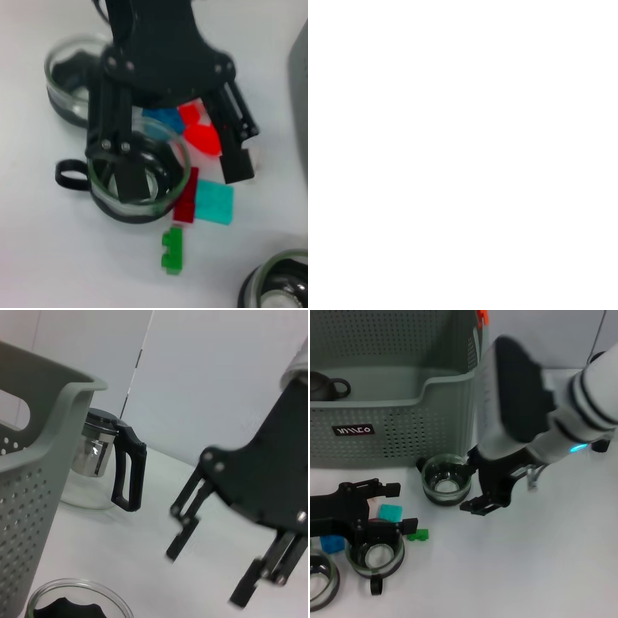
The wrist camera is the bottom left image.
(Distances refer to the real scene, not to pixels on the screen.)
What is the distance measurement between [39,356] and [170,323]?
24.39 inches

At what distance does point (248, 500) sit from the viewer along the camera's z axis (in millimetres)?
255

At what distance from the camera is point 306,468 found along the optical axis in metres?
0.252

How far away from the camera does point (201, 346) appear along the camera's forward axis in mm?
850

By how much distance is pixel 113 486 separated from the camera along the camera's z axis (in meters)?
0.564

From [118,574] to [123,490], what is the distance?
0.544ft

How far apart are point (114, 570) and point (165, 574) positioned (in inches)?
2.36

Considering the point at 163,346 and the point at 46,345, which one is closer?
the point at 46,345

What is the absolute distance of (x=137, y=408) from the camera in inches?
36.44

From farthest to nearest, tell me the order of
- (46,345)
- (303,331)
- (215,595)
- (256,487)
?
(303,331) > (46,345) > (215,595) > (256,487)

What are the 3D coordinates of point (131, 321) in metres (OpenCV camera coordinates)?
(-0.047, -0.293, 0.806)

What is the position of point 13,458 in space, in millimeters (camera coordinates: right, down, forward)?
(-68, -3, 185)

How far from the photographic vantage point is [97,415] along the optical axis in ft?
1.616

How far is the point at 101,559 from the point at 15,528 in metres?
0.203

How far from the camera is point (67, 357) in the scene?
0.653m

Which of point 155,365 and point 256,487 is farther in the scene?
point 155,365

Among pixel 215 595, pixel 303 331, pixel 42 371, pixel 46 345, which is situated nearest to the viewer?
pixel 42 371

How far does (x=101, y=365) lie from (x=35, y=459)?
601 millimetres

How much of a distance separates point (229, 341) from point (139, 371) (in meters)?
0.208

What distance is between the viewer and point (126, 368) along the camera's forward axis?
87.0cm

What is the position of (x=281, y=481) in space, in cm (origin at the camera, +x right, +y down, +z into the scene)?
(8.1, 1.1, 25.3)

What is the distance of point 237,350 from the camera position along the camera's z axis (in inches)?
32.78

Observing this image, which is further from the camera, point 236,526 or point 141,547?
point 236,526
